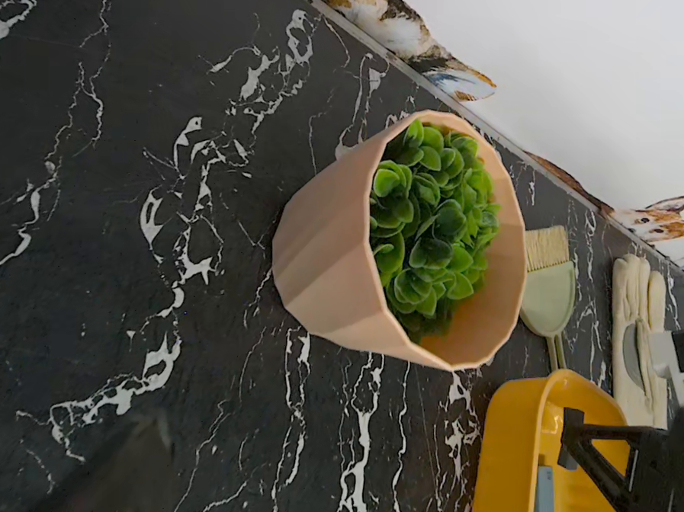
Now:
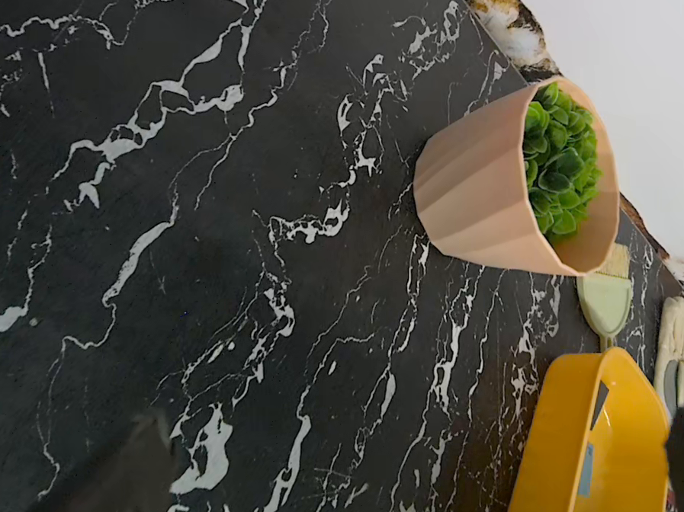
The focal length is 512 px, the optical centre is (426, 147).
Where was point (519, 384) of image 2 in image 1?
[456, 440]
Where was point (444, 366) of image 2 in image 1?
[354, 470]
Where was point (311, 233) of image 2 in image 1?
[124, 399]
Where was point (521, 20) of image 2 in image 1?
[394, 10]
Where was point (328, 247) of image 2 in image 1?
[155, 405]
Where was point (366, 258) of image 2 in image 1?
[219, 392]
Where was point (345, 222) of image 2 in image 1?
[178, 361]
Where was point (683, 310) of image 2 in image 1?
[634, 269]
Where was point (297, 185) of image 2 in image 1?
[88, 345]
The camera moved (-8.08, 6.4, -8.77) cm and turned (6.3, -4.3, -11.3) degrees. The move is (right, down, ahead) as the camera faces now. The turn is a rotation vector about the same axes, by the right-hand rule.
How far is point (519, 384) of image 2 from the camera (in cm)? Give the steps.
Match in image 1: (456, 440)
Lens distortion: small, but non-square pixels can throw off triangulation
Depth by eye ~ 47.5 cm
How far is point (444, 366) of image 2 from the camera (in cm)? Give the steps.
Match in image 1: (354, 470)
Lens distortion: small, but non-square pixels can throw off triangulation
Depth by eye ~ 41.2 cm
